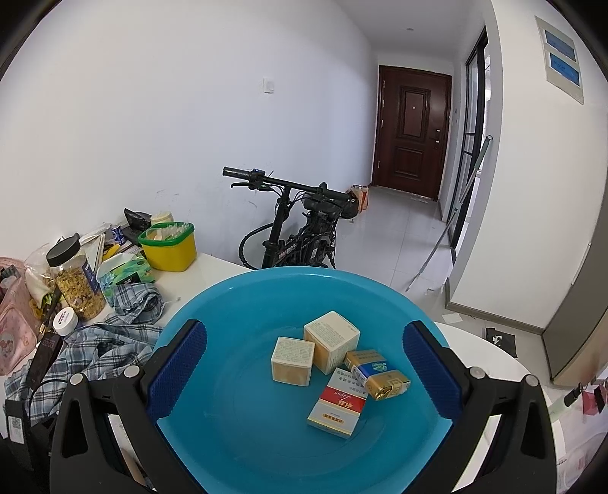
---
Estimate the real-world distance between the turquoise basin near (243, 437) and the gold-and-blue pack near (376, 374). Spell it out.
One hundred eighty-four millimetres.

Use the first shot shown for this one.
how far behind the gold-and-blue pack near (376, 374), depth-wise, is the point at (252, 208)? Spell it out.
One thousand thirty-eight millimetres.

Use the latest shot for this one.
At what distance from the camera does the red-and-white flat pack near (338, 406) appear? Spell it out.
Two hundred thirty-four millimetres.

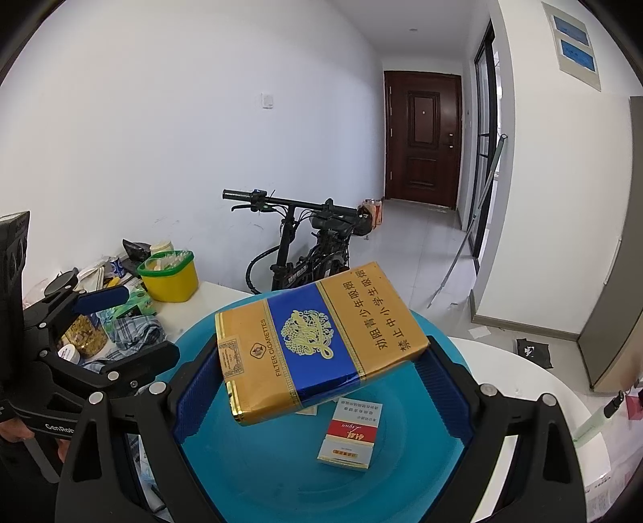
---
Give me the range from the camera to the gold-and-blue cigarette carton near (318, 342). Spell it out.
One hundred millimetres.

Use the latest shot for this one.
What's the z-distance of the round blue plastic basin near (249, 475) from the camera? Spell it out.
One hundred ninety-nine millimetres.

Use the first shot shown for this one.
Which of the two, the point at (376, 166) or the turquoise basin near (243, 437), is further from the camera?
The point at (376, 166).

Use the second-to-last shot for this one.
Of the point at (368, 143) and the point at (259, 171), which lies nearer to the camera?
The point at (259, 171).

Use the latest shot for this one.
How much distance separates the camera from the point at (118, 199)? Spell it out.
Five hundred sixty-four millimetres.

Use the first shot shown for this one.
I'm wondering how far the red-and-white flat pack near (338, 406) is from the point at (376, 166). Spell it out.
Four thousand twenty-four millimetres.

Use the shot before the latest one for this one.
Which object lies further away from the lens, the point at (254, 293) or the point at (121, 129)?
The point at (121, 129).

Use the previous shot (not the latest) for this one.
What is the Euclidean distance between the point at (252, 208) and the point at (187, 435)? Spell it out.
One thousand two hundred twenty-five millimetres.

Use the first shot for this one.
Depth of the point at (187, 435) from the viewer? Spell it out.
One hundred fifty-eight millimetres.

